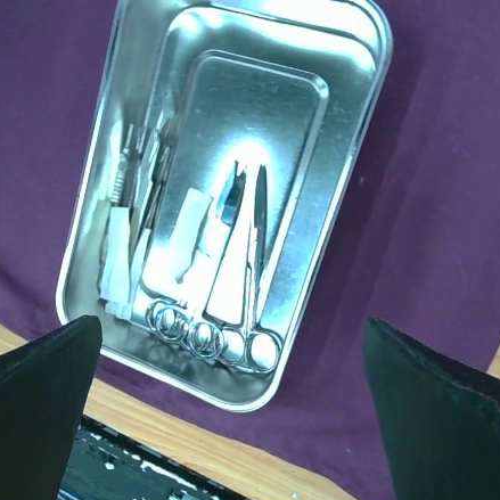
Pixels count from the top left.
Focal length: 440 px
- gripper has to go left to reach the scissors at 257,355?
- no
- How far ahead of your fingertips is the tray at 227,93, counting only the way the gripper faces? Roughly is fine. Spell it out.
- nineteen centimetres
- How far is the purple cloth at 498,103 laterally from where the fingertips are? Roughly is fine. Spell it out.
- right by fifteen centimetres
